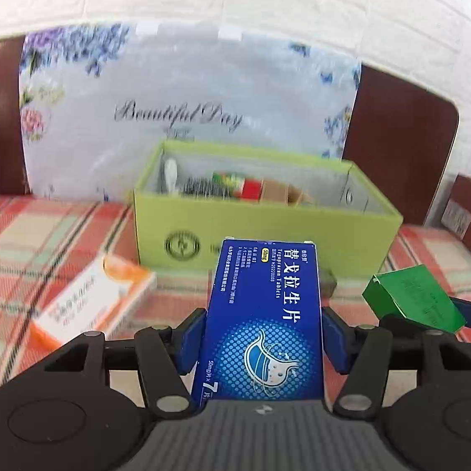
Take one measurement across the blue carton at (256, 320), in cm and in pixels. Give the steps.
Physical size ≈ 5.2 cm
Endpoints: (206, 322), (320, 318)
Apparent size = √((320 − 206)² + (322 − 318)²) = 114 px
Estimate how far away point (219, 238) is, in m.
0.297
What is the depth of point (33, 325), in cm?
19.3
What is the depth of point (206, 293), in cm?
29.5
